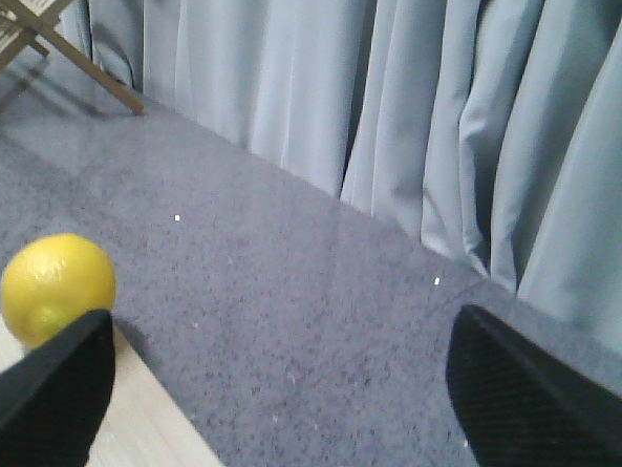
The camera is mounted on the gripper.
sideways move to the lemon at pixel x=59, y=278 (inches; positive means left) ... 5
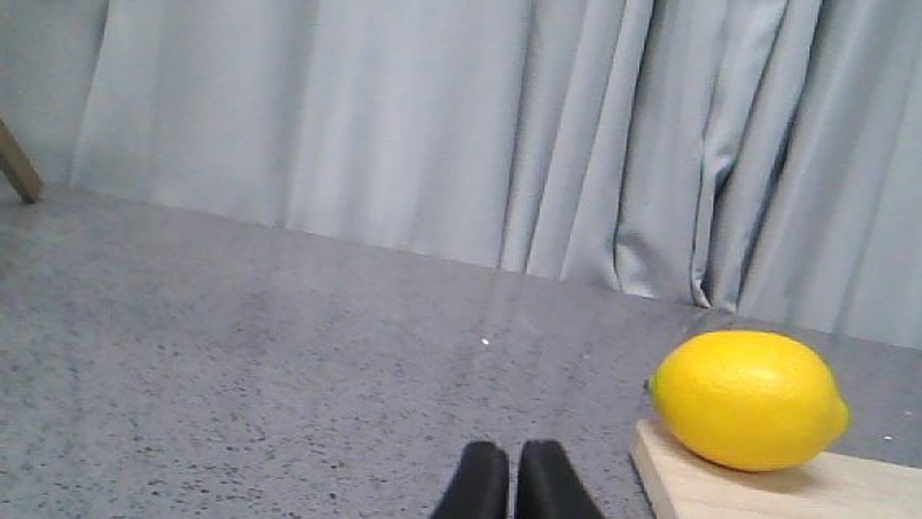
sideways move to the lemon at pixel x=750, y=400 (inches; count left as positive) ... -4
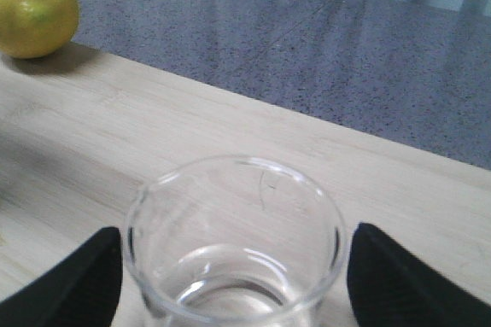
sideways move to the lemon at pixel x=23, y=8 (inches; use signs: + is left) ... 5
